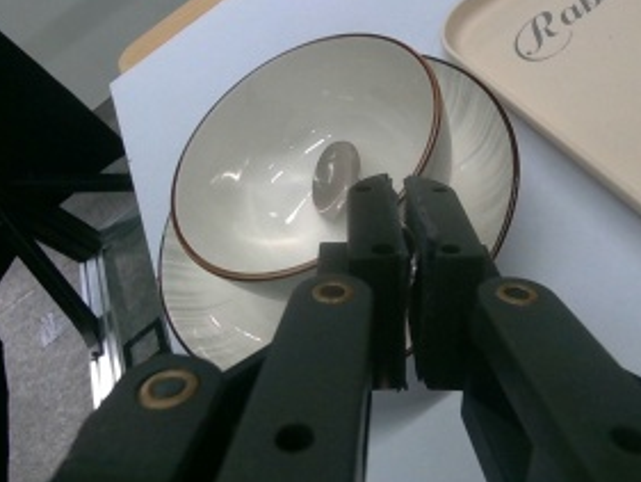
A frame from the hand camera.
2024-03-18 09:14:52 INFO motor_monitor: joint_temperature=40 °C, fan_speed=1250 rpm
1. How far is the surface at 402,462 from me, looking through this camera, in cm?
Roughly 18.3 centimetres
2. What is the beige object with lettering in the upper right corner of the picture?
A tray
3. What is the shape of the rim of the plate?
Round
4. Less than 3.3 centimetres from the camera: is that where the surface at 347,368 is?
Nope
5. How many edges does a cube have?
Twelve
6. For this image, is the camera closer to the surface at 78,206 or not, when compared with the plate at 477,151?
Nope
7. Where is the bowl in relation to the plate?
The bowl is resting on top of the plate.
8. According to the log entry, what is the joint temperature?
40 °C
